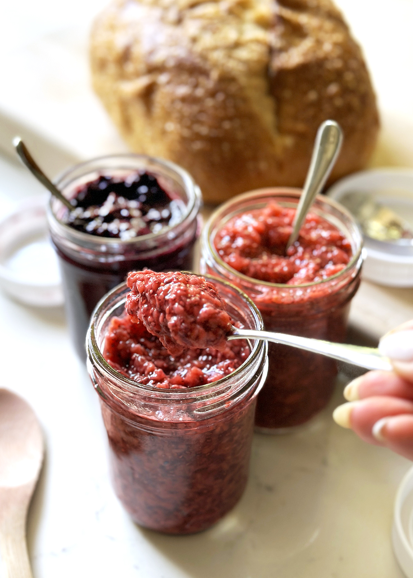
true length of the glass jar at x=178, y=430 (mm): 109
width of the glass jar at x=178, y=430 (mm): 62
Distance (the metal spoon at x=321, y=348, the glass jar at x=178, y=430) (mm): 69
